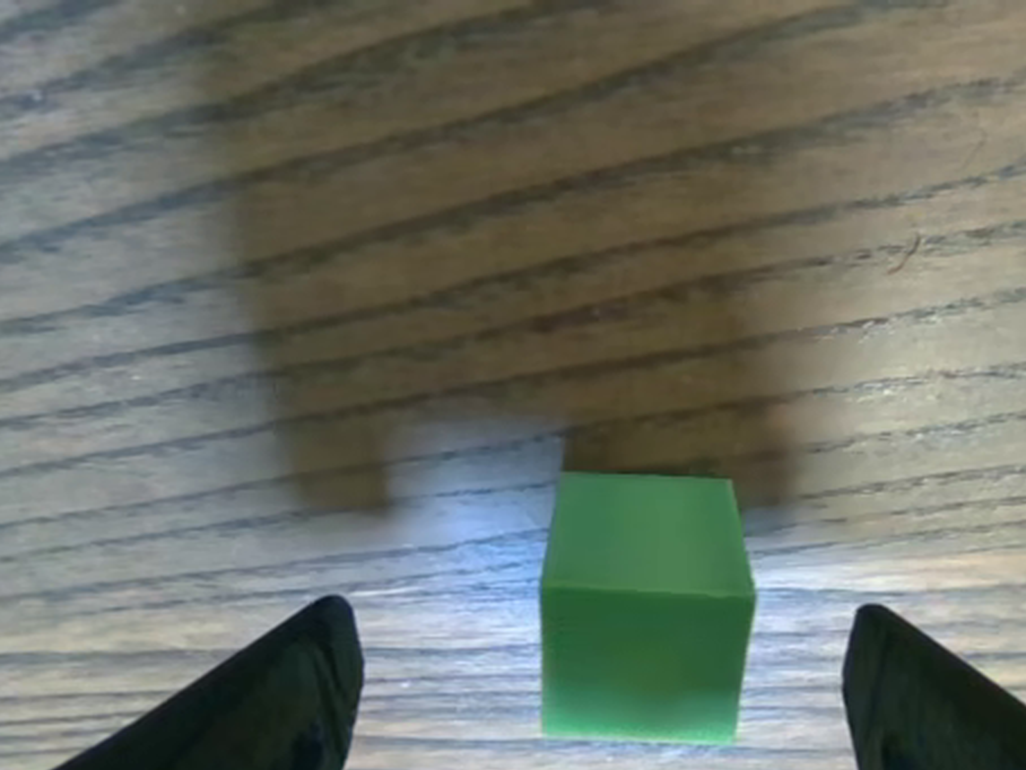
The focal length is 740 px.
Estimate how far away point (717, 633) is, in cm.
9.1
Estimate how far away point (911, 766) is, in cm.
7.9
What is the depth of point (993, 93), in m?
0.09
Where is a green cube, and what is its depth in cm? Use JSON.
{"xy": [647, 604], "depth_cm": 8.9}
